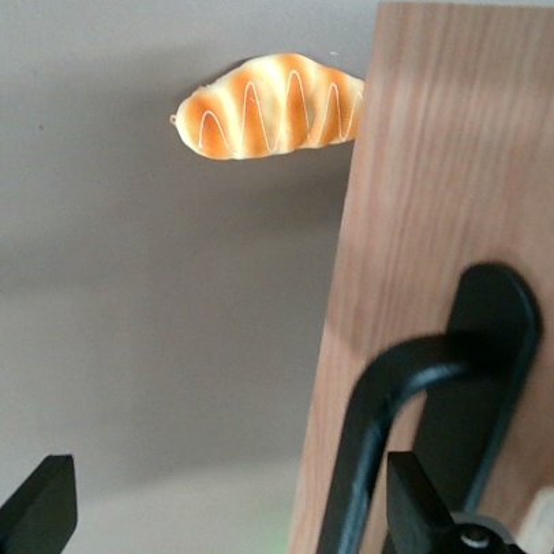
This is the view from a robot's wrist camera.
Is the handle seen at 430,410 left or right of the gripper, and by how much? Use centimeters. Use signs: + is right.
6.0
